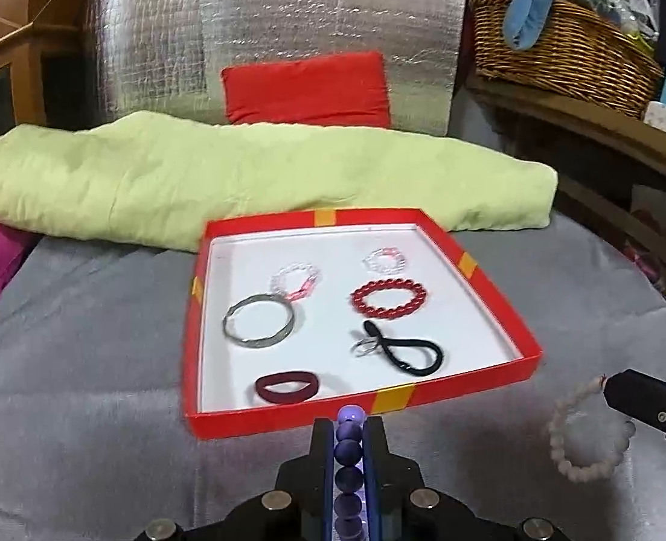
Compute the norm of the vector from the green folded blanket at pixel <252, 185> to the spot at <232, 436>. Answer in inches.
11.5
Compute the norm of the vector from the red cushion at pixel <307, 88> to the spot at <415, 99>. Answer in inches.
12.2
Compute the norm of the vector from the wicker basket at pixel <560, 52> to the spot at <107, 166>. Answer in inches.
31.6
Compute the norm of the vector from the spot at <526, 366> to the spot at <334, 387>. Answer in inches.
5.9
Compute the norm of the vector from the spot at <233, 238> to the spot at <121, 335>. Answer in inches.
7.0
